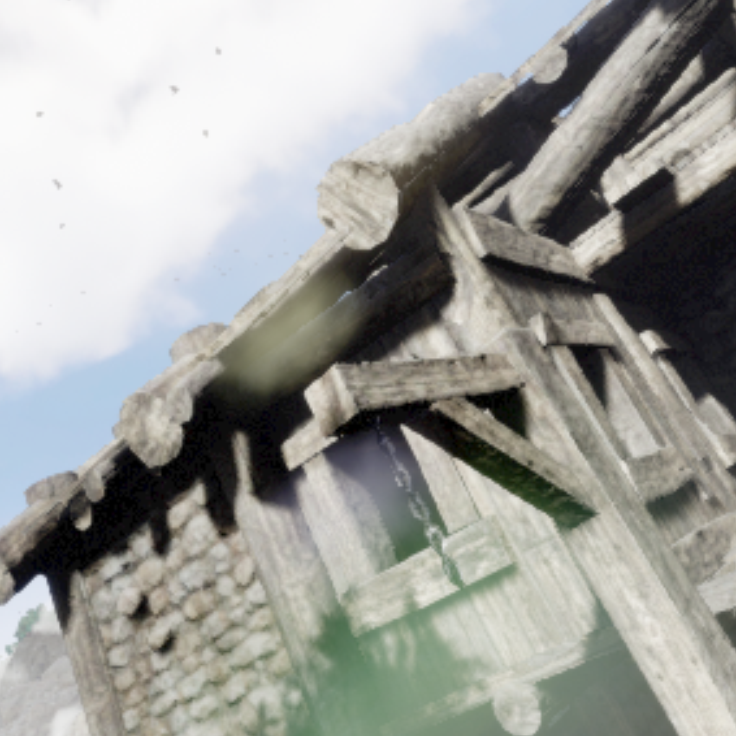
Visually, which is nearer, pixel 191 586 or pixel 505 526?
pixel 505 526

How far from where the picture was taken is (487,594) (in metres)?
5.37

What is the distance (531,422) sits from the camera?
151 inches

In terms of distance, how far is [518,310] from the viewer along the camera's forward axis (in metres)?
5.87

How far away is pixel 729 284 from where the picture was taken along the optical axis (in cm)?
906

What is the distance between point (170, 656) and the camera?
684cm

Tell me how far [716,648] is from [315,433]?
3254mm

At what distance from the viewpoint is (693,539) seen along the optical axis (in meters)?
5.66

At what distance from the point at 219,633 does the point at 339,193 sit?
3611 millimetres

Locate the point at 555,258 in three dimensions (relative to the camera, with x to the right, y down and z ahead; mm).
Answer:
(1532, -884, 7117)

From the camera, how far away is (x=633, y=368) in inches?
280

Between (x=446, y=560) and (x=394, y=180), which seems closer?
(x=446, y=560)

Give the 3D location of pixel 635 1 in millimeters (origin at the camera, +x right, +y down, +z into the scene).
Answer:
(2873, -3953, 9517)

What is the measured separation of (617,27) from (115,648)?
8387 mm

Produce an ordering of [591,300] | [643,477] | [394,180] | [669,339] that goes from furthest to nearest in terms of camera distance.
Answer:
[669,339]
[591,300]
[643,477]
[394,180]

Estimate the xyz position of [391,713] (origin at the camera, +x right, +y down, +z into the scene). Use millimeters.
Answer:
(149, 2424, 5698)

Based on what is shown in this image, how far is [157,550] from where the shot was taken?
7015mm

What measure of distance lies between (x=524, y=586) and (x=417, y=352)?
169 cm

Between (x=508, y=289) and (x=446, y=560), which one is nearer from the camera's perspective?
(x=446, y=560)

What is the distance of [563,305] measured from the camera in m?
6.79

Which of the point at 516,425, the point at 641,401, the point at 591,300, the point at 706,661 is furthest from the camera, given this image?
the point at 591,300

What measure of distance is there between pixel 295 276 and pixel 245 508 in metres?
1.87

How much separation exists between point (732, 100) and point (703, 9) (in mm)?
6983
